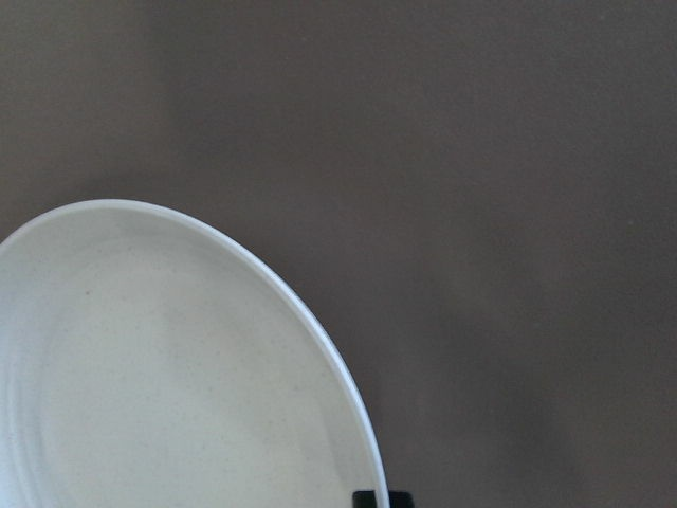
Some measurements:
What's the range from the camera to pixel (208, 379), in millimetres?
Approximately 186 millimetres
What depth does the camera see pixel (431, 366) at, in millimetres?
Approximately 171 millimetres
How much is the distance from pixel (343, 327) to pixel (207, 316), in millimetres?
Approximately 50 millimetres
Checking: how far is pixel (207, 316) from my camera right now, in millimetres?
Approximately 182 millimetres
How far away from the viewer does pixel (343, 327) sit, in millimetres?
Approximately 179 millimetres
